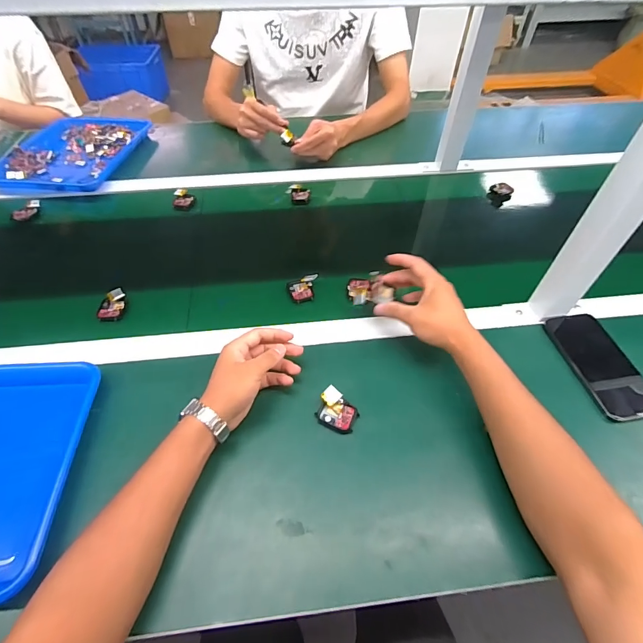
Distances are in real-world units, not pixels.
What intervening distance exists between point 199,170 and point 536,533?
3.012 ft

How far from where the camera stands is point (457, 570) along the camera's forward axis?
14.18 inches

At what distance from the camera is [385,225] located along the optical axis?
1178mm

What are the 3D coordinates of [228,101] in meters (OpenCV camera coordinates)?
(-0.235, -0.551, 0.941)

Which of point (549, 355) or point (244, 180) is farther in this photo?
point (244, 180)

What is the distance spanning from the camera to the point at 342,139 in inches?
33.06

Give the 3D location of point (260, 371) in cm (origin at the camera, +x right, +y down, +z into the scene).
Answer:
(-6.7, 5.6, 41.5)

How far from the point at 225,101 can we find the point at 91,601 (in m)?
1.008

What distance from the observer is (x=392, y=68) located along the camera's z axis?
2.991 feet

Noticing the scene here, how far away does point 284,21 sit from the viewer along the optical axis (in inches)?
34.62

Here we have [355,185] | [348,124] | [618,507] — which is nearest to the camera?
[618,507]

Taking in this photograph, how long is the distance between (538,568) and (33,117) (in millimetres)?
1315

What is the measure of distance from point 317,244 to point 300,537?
1015mm

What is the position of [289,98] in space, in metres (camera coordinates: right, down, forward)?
(-0.087, -0.600, 1.018)

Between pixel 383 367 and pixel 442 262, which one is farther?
pixel 442 262

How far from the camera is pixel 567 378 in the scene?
50.9 cm

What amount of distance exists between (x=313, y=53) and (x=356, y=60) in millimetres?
106

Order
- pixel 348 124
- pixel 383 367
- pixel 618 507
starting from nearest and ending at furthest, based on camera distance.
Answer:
pixel 618 507 < pixel 383 367 < pixel 348 124

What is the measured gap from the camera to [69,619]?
272mm

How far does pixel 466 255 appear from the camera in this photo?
0.872 m

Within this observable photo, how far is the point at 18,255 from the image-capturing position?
0.941 meters

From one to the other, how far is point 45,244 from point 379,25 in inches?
38.64

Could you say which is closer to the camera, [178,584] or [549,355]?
[178,584]
